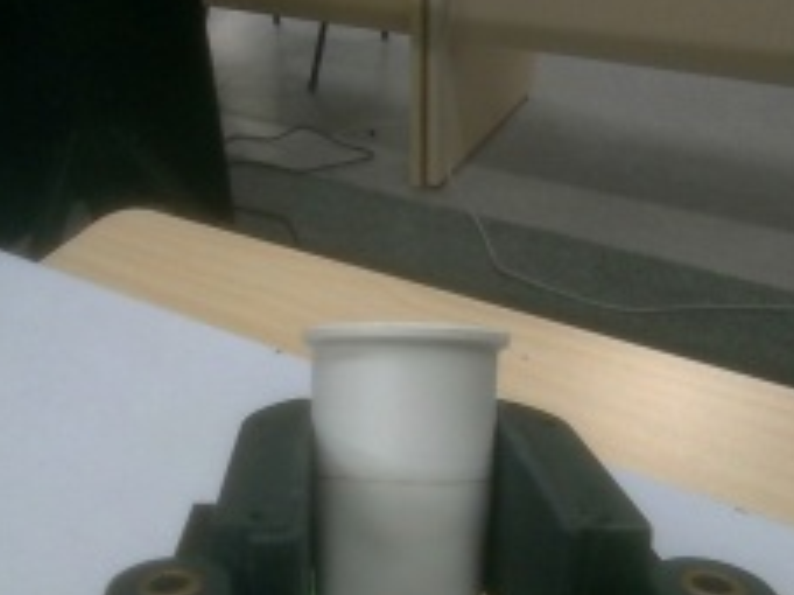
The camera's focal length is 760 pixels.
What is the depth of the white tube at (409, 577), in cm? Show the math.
Physical size ≈ 1.6 cm
Endpoints: (323, 577), (477, 577)
Size in the image = 477 - 323 = 154 px
Distance = focal length * physical size / size in the image = 760 * 1.6 / 154 = 7.9 cm
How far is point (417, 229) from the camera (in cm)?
162.1
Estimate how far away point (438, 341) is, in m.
0.076
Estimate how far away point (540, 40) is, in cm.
142.6
